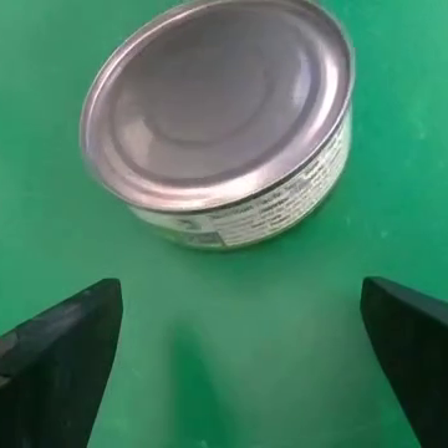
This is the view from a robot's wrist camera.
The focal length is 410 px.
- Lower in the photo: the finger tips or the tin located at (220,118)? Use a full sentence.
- The finger tips are lower in the photo.
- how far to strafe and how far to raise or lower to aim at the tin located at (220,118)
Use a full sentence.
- The horizontal and vertical correction to target the tin located at (220,118) is 0.7 centimetres to the left and 4.4 centimetres up.
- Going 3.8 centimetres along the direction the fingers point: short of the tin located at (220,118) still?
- No.
